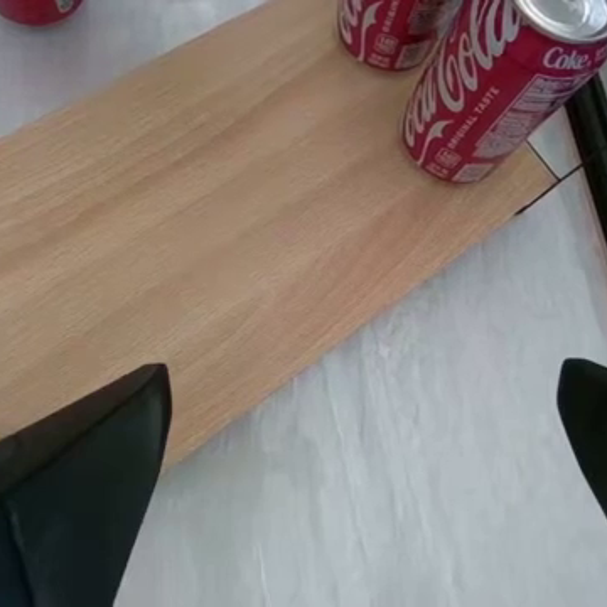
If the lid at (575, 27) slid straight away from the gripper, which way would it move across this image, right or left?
right
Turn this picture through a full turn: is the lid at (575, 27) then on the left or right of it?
right
